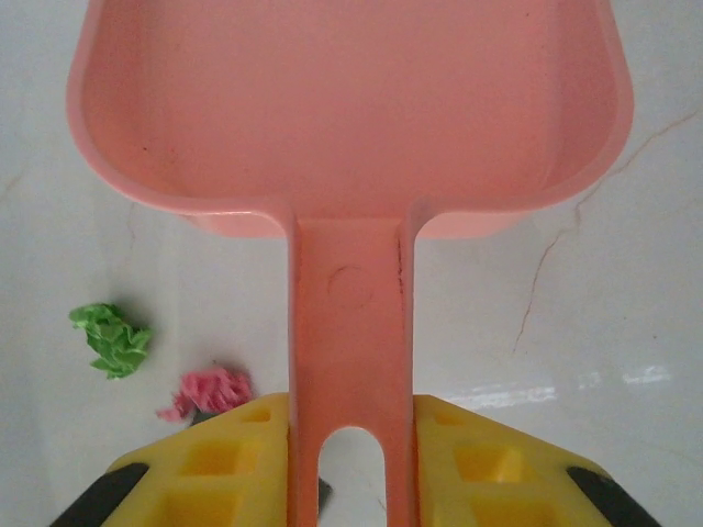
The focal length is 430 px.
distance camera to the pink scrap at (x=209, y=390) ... 310 mm
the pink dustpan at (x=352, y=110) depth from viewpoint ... 127 mm
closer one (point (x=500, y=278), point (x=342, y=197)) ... Point (x=342, y=197)
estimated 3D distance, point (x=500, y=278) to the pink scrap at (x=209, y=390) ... 215 mm
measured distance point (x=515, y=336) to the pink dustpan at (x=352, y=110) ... 171 mm
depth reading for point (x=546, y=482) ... 61 mm
